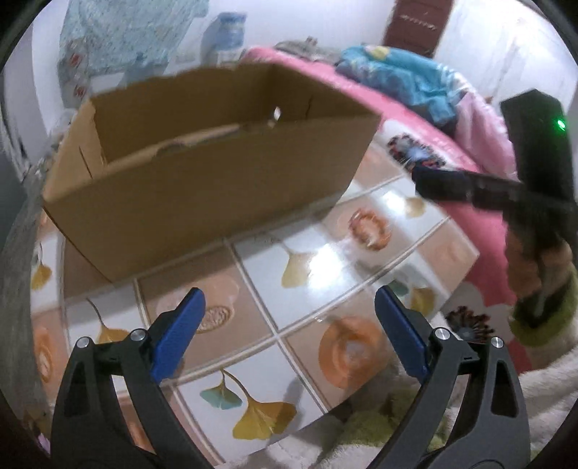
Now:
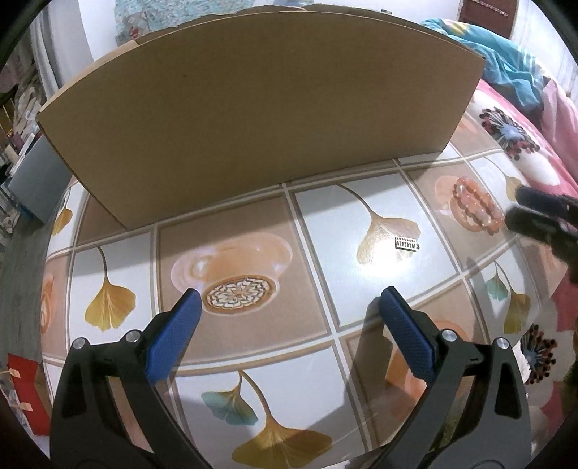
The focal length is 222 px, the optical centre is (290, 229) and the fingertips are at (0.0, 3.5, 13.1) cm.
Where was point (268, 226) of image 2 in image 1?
[219, 270]
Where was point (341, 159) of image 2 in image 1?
[264, 213]
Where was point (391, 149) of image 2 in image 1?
[302, 200]
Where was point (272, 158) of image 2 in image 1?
[215, 222]
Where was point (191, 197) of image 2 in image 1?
[160, 255]
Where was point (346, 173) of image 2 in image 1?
[269, 223]
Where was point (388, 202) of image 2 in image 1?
[301, 241]
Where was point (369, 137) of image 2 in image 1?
[283, 196]
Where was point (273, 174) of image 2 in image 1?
[217, 232]
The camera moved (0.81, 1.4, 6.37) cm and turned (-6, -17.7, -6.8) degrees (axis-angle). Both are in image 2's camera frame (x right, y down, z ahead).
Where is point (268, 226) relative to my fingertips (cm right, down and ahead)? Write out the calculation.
Match in image 1: (219, 270)
Lens distortion: too large to triangulate
Depth by eye: about 13.8 cm
Right of the camera = (x - centre x) * depth / focal length = (268 - 290) * 13.8 / 222 = -1.4 cm
Down from the camera = (y - centre y) * depth / focal length = (226 - 229) * 13.8 / 222 = -0.2 cm
From the fingertips = (right, down, depth) - fingertips = (-1.4, -0.2, 13.8) - (0.0, 3.5, 13.1) = (-1.4, -3.7, 0.7) cm
Between the fingers? no
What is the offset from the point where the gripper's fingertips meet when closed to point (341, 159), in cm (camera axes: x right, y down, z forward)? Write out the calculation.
Match in image 1: (264, 213)
Lens distortion: too large to triangulate
Depth by eye: about 15.6 cm
Right of the camera: about 3.8 cm
Down from the camera: about -5.2 cm
From the fingertips = (right, down, depth) - fingertips = (3.8, -5.2, 15.6) - (0.0, 3.5, 13.1) = (3.8, -8.7, 2.5) cm
Between the fingers? no
